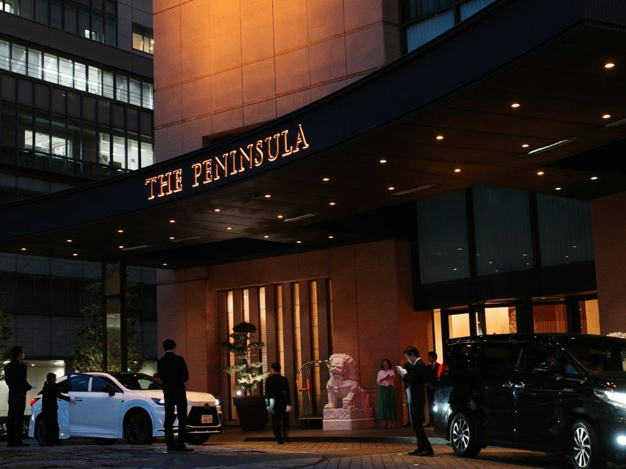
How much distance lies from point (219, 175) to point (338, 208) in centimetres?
335

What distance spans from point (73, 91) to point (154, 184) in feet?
104

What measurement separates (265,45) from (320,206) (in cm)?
786

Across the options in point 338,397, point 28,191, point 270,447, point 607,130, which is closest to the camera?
point 607,130

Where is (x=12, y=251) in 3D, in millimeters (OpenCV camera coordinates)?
(-8910, 501, 26680)

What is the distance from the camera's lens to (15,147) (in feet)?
154

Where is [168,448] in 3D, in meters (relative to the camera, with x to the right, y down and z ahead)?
(-2.28, 3.37, 14.21)

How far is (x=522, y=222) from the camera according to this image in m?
22.8

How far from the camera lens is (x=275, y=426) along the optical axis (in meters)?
19.8

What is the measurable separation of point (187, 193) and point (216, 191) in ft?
3.37

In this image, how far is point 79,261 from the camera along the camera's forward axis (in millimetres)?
49258

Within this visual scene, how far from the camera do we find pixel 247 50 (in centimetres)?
2719

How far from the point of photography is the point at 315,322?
2780cm

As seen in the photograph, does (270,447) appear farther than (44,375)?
No

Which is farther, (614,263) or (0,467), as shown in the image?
(614,263)

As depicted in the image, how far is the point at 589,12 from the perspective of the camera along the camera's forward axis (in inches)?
413

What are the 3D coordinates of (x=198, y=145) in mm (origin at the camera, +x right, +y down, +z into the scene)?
(-3617, -2830, 28552)

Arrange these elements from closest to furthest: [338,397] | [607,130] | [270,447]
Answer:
[607,130] → [270,447] → [338,397]

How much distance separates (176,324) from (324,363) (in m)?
6.23

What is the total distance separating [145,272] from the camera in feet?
178

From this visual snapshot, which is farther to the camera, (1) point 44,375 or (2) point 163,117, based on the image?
(1) point 44,375

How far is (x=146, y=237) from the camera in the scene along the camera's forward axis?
24.6m

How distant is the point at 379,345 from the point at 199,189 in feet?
26.3
